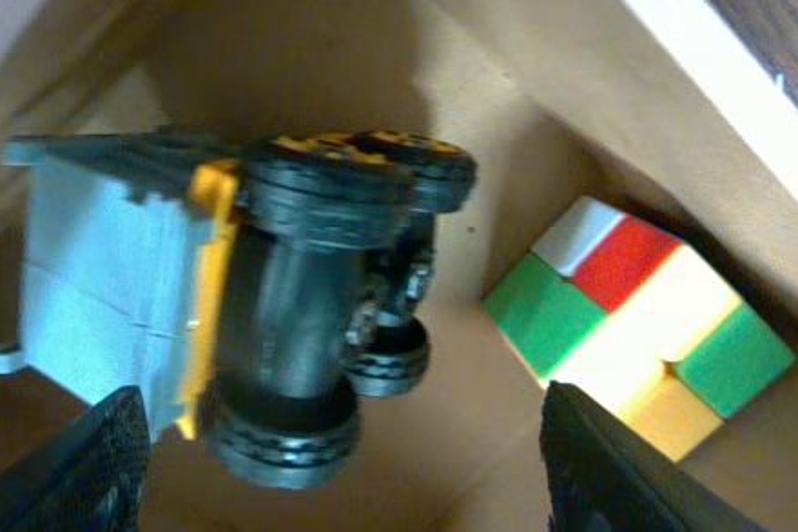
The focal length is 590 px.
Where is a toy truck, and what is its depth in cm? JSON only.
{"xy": [245, 305], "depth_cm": 10.7}
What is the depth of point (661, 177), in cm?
14.3
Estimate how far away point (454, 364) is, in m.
0.202
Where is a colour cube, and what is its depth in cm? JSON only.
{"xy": [639, 333], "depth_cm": 14.6}
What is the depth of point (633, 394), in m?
0.150
